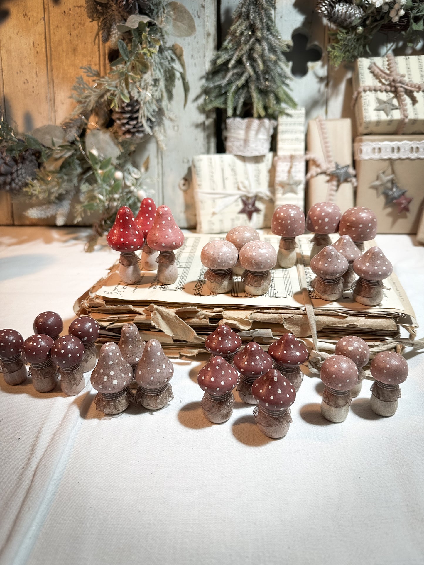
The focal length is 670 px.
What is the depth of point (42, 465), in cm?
53.8
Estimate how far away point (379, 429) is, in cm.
57.5
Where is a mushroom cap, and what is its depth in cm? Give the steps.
Location: (111, 371)
Endpoints: (110, 394), (112, 341)
Apparent size = sqrt((112 - 110)^2 + (394 - 341)^2) = 53 px
Physical size: about 4.5 cm
Depth = focal length * physical size / apparent size = 670 * 4.5 / 53 = 56.9 cm
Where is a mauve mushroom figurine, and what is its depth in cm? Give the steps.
Location: (165, 243)
Endpoints: (162, 204), (168, 283)
Apparent size = sqrt((168 - 162)^2 + (283 - 204)^2) = 79 px
Physical size: about 8.0 cm
Depth = focal length * physical size / apparent size = 670 * 8.0 / 79 = 67.8 cm
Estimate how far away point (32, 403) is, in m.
0.608
